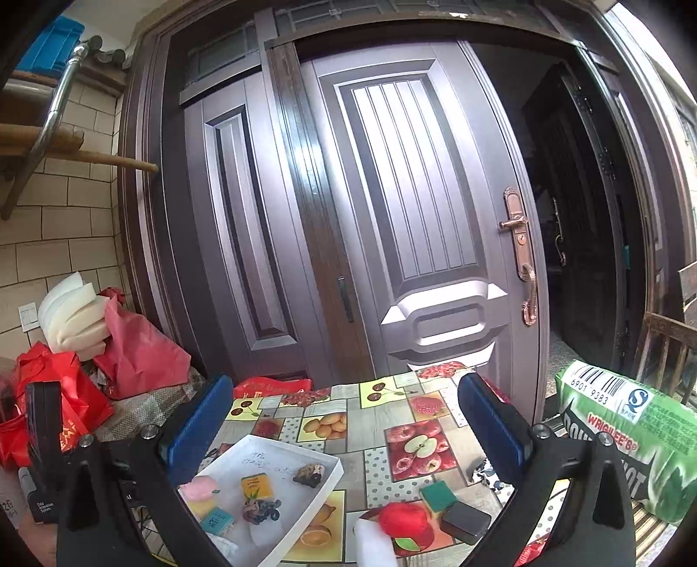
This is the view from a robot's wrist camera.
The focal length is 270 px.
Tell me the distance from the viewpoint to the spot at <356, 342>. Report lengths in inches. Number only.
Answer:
34.8
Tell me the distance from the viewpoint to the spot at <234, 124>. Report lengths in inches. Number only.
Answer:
36.0
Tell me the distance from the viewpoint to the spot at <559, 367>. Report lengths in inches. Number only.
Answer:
59.8
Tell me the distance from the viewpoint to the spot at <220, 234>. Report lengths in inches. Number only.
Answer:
39.4
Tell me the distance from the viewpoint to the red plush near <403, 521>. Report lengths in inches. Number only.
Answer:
10.1
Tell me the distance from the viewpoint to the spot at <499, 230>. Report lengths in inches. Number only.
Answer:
35.2
